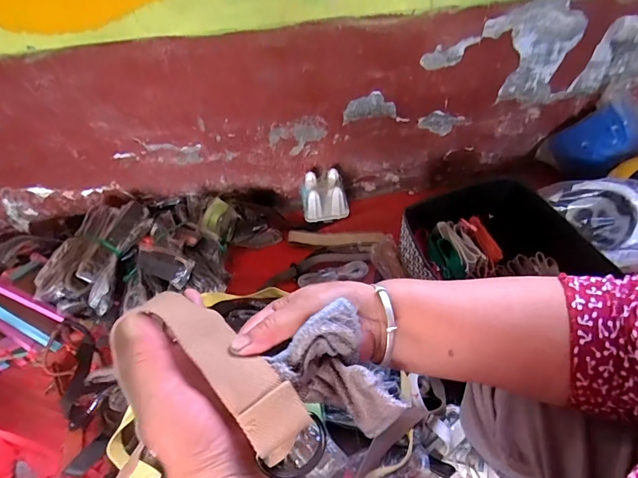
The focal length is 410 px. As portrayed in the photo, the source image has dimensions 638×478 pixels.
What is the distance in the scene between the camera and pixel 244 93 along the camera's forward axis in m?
0.970

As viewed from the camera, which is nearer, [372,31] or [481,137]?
[372,31]

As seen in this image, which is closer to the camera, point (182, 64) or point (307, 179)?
point (182, 64)

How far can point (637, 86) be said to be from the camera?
1070 millimetres

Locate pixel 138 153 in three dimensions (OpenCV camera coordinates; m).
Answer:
(-0.462, -0.219, 1.040)

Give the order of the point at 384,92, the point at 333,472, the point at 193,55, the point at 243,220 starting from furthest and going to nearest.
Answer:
the point at 243,220
the point at 384,92
the point at 193,55
the point at 333,472

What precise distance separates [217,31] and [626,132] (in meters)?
1.025

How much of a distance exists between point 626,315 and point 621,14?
92.9 cm

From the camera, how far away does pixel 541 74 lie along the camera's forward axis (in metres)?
1.021

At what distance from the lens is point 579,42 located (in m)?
0.943

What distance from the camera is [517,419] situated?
411mm

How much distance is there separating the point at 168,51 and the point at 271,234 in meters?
0.504

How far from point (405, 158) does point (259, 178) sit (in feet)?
1.377

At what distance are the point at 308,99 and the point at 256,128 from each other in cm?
15.3

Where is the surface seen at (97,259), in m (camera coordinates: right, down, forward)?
(-0.497, 0.045, 0.913)

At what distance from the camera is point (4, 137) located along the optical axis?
97.0 centimetres

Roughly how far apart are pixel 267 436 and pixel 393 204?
3.260ft

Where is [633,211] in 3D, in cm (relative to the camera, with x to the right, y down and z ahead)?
(68.4, -6.0, 88.5)

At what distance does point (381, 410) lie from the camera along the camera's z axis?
286mm

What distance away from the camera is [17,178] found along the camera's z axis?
105.4cm

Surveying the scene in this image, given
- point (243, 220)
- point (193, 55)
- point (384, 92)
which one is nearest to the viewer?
point (193, 55)

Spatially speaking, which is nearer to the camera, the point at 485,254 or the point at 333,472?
the point at 333,472

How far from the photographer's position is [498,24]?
91.4 centimetres
